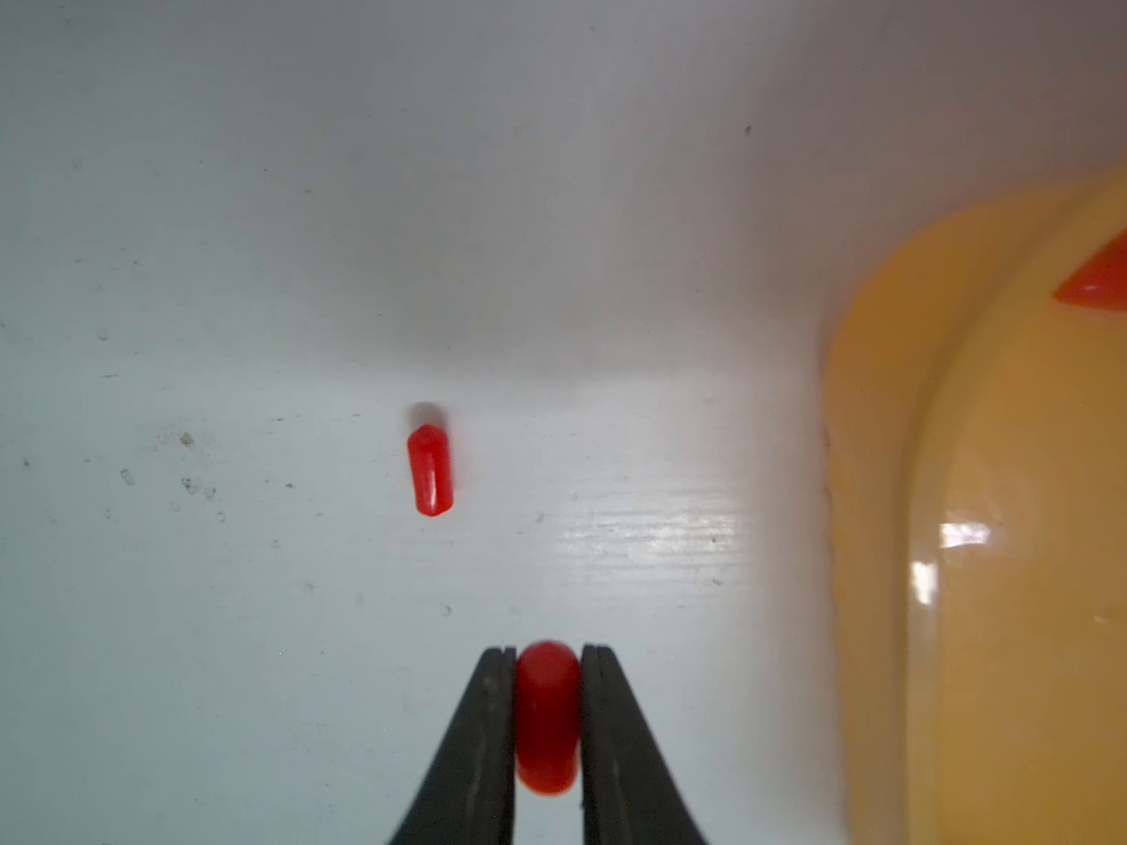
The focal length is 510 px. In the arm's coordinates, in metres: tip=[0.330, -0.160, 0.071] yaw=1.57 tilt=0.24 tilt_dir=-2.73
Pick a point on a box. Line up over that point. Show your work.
Box: pixel (1057, 563)
Going straight down, the gripper lands at: (552, 670)
Error right in the picture ≈ 0.131 m
Error up in the picture ≈ -0.006 m (measured in the arm's xy plane; from this camera angle, the point appears above the landing spot)
Picture right, in the arm's axes = (cos(yaw), sin(yaw)) = (cos(1.57), sin(1.57)) = (0.001, 1.000)
Picture up, in the arm's axes = (-sin(yaw), cos(yaw)) = (-1.000, 0.001)
Move = error right × picture right + error up × picture up = 0.131 × (0.001, 1.000) + (-0.006) × (-1.000, 0.001) = (0.006, 0.131) m
New position = tip + move = (0.330, -0.160) + (0.006, 0.131) = (0.336, -0.029) m
Length of the move = √(0.006² + 0.131²) = 0.131 m
Lined up already (within 0.02 m)? 0.131 ≥ 0.02, so no
